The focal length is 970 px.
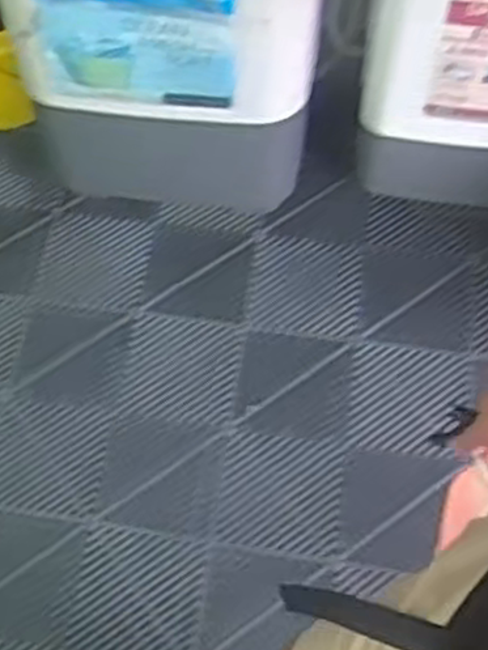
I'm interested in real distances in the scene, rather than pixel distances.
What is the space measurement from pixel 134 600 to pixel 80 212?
0.726 metres

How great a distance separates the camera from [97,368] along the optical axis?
5.621 ft

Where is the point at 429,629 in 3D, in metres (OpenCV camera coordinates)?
(0.126, 0.209, 0.688)

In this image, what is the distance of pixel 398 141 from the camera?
5.512ft

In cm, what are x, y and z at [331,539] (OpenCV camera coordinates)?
(13.7, 34.0, 157.4)

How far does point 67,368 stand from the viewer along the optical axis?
1714 mm

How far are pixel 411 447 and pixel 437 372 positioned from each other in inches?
5.95

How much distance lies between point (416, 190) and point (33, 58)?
2.417ft

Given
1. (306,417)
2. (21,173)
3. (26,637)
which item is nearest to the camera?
(26,637)

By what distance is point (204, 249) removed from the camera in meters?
1.796

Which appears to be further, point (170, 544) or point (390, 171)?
point (390, 171)

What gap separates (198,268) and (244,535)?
49.5 cm

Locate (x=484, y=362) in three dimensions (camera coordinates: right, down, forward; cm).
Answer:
(41.5, 6.4, 173.6)

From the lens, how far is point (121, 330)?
1.738 metres

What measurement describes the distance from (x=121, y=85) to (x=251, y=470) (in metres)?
0.669

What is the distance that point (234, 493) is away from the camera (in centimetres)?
161.4

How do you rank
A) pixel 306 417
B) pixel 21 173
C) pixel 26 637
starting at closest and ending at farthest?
pixel 26 637, pixel 306 417, pixel 21 173

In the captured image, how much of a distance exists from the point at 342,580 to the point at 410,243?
0.632 metres

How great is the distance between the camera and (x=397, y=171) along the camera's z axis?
176.9cm

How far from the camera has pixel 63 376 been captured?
170.6cm

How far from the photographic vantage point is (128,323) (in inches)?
68.56

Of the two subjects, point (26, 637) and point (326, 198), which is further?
point (326, 198)
